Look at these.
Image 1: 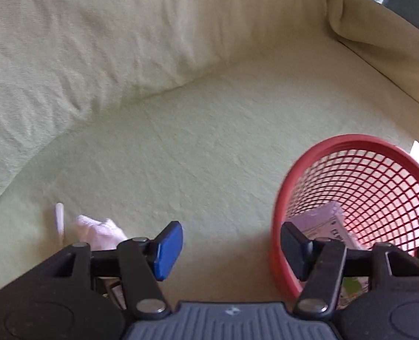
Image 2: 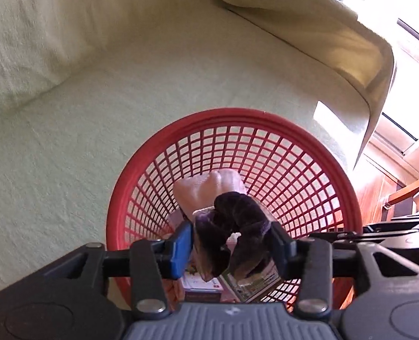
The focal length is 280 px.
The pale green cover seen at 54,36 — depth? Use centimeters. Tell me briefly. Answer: Roughly 37.2 cm.
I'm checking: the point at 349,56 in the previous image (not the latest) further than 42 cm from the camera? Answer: yes
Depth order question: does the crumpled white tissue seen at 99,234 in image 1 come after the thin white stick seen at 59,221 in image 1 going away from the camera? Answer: no
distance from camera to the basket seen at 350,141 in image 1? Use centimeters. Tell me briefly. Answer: It's about 25.6 cm away.
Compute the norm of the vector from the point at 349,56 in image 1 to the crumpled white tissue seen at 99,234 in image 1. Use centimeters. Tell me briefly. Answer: 76.7 cm or so.
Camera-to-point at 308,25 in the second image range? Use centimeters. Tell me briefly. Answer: Approximately 62.4 cm.
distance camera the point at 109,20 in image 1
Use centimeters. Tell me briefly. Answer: About 34.0 cm from the camera.
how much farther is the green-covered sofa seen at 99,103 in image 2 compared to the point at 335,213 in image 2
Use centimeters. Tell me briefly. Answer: I'd say 22.1 cm.
